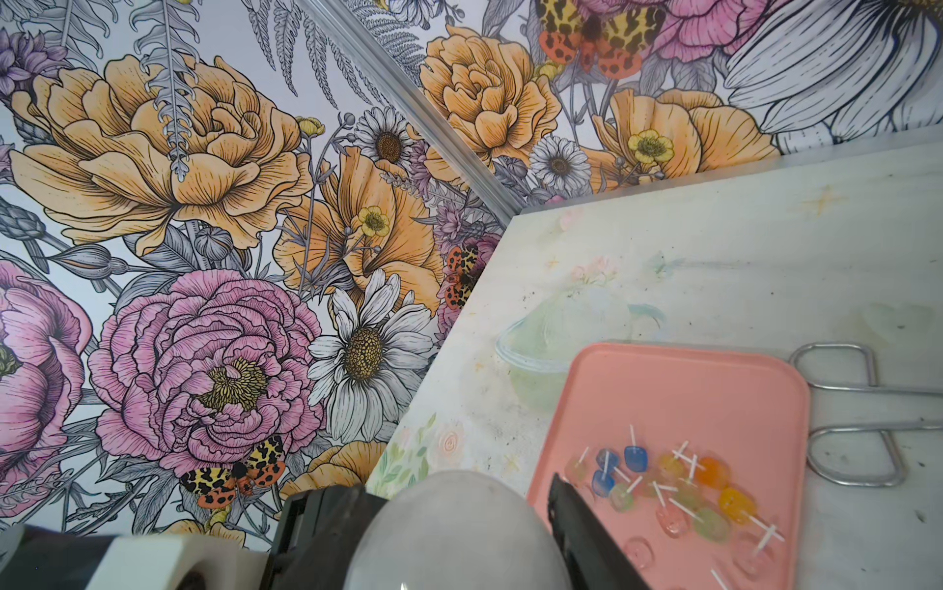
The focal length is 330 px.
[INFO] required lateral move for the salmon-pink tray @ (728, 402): right
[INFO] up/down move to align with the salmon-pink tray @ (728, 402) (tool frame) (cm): down 12.0
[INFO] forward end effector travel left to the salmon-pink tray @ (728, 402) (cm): 17.5
